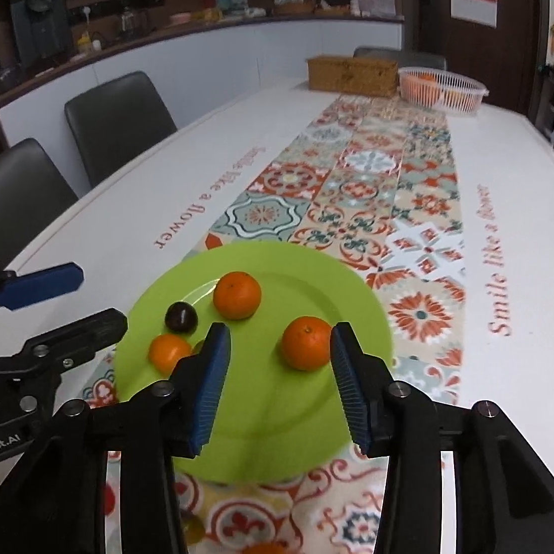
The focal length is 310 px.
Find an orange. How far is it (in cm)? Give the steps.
Pixel: (238, 294)
Edge pixels: (237, 271), (237, 319)
Apparent size = 319 − 271 = 48 px
Actual size ≈ 3.9 cm
Distance from the camera = focal length × actual size ÷ apparent size = 310 × 3.9 ÷ 48 = 25.2 cm
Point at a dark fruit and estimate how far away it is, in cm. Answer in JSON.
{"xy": [182, 317], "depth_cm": 23.9}
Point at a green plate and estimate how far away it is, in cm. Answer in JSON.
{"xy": [280, 423], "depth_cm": 18.7}
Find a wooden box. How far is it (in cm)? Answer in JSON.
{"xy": [366, 76], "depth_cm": 73.7}
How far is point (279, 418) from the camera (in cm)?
19.2
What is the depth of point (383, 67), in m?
0.703
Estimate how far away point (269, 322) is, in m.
0.254
